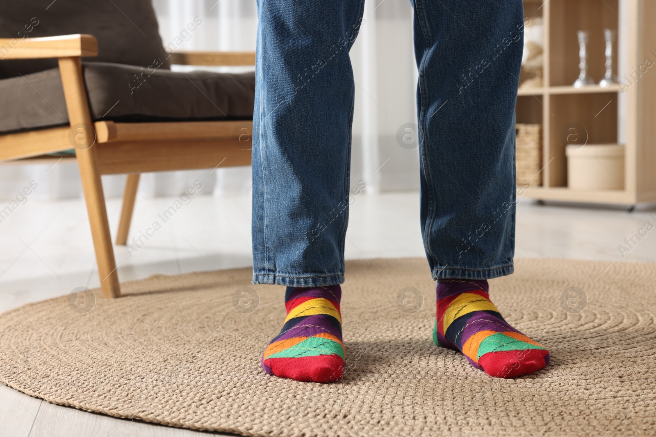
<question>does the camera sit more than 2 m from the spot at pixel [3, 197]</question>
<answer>Yep</answer>
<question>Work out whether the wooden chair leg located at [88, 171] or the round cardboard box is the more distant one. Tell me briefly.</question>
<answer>The round cardboard box is further.</answer>
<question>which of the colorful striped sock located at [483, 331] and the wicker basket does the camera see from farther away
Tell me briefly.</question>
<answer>That's the wicker basket.</answer>
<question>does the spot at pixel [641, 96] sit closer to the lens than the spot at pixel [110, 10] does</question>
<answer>Nope</answer>
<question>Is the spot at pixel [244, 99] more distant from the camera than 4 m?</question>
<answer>Nope</answer>
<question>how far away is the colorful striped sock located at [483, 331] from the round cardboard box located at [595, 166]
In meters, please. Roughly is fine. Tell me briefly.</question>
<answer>I'd say 1.5 m.</answer>
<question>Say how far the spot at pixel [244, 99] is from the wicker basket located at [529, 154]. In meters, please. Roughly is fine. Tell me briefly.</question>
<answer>It's about 1.3 m.</answer>
